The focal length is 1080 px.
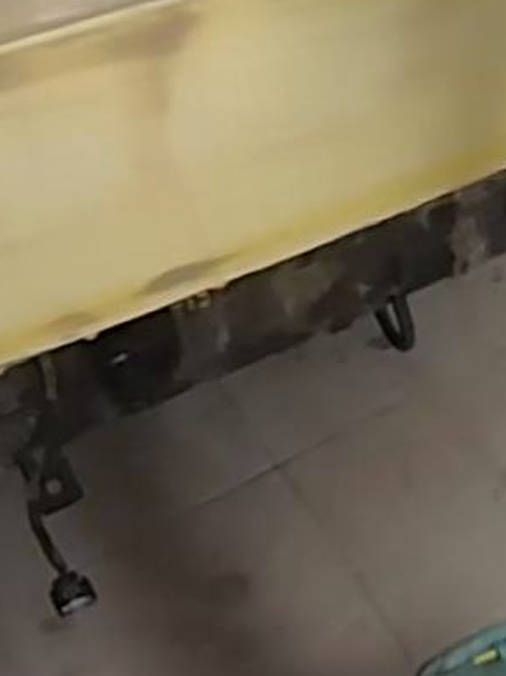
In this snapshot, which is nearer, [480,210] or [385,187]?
[385,187]

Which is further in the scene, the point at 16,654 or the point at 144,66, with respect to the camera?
the point at 16,654

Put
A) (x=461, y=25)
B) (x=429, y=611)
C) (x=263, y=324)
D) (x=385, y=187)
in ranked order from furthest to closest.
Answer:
1. (x=429, y=611)
2. (x=263, y=324)
3. (x=385, y=187)
4. (x=461, y=25)

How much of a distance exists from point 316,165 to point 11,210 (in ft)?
0.423

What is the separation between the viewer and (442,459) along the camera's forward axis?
3.773 feet

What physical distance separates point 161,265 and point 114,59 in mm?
93

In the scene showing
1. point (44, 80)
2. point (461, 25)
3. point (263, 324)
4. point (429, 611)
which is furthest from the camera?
point (429, 611)

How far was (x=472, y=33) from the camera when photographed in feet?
1.408

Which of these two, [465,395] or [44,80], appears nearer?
[44,80]

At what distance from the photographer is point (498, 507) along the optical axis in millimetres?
1089

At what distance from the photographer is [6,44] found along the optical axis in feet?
1.169

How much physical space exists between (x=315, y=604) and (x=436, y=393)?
29.5cm

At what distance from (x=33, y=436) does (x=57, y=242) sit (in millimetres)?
331

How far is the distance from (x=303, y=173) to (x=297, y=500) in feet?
2.449

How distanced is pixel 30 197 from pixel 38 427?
0.347 meters

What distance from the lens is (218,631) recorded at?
1067mm

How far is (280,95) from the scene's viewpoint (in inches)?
16.25

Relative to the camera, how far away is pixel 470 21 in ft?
1.392

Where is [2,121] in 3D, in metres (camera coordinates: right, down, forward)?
(-0.081, -0.070, 0.371)

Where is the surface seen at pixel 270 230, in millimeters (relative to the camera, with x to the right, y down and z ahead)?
(8, -45, 463)

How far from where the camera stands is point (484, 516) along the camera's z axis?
3.556ft

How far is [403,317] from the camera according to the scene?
0.824 m

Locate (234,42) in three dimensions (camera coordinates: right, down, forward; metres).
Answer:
(-0.006, -0.102, 0.387)
